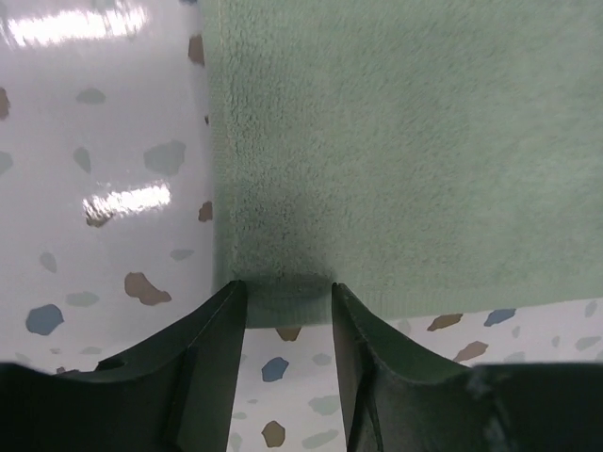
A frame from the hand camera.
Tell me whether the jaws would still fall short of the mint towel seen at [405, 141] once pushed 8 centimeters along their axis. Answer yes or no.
no
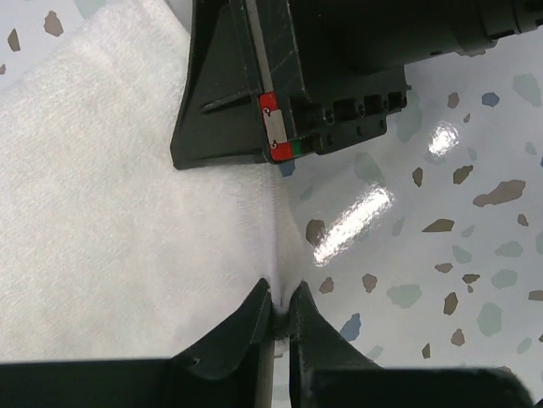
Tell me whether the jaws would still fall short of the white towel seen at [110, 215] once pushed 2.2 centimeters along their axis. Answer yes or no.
yes
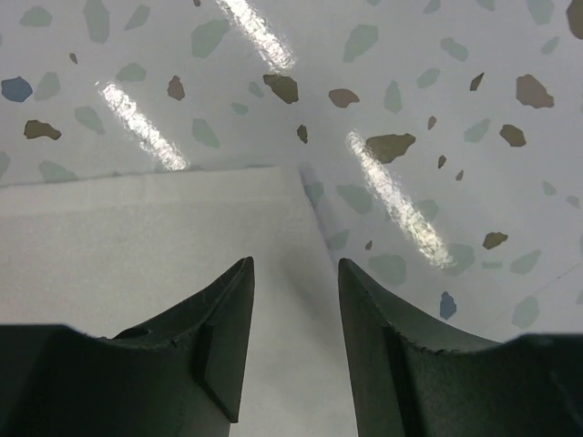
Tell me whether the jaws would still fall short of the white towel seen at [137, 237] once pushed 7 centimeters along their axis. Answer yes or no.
no
